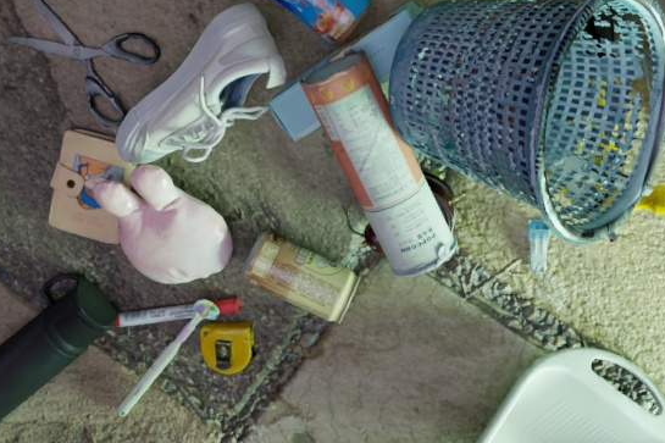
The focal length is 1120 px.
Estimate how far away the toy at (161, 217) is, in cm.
117.7
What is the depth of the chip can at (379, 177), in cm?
107.1
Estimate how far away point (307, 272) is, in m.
1.155
